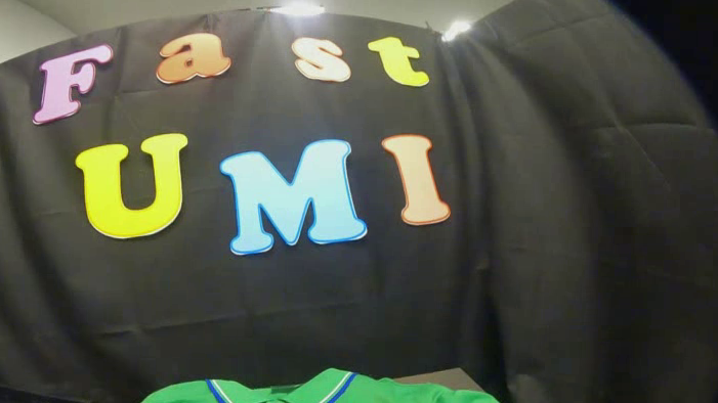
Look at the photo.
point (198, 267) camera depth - 77.5 centimeters
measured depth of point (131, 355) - 63.0 centimeters
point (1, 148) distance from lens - 57.2 centimeters
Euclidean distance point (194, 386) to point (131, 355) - 56.7 centimeters
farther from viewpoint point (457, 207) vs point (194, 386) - Point (457, 207)
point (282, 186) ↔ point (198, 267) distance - 33.1 centimeters
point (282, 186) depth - 87.3 centimeters
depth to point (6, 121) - 59.2 centimeters
